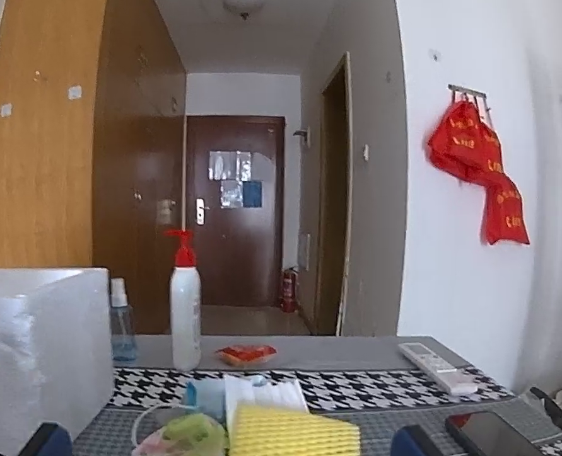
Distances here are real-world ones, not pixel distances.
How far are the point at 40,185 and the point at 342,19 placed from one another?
2.091 m

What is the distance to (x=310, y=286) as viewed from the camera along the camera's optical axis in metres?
3.352

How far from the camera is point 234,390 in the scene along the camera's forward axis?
1.115ft

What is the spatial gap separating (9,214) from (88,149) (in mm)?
473

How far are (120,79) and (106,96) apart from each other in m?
0.244

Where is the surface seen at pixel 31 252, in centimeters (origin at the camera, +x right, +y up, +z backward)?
(-107.8, -6.0, -144.1)

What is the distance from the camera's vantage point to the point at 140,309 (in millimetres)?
2227

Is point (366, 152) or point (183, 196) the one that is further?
point (183, 196)

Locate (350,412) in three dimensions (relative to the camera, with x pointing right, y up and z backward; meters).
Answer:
(0.086, -0.210, -0.408)

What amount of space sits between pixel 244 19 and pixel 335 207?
1.673 metres

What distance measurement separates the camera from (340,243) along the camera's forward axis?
2987 mm

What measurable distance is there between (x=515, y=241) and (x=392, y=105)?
2.594 feet

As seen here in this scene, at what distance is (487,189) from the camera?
150.4 cm

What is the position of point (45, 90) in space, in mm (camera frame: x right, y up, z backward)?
(-997, 680, -1424)

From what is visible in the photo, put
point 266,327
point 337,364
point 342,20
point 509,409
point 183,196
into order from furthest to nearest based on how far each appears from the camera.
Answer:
point 183,196
point 266,327
point 342,20
point 337,364
point 509,409

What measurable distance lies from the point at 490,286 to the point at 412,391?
130.9cm

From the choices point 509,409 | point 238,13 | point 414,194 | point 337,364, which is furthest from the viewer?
point 238,13

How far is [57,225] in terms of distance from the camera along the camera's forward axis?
1.452 meters

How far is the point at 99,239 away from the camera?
1561 millimetres

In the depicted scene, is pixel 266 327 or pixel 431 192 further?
pixel 266 327

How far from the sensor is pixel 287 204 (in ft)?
13.476

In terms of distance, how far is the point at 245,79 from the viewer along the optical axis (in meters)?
4.049

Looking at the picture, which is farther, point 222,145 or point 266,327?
point 222,145
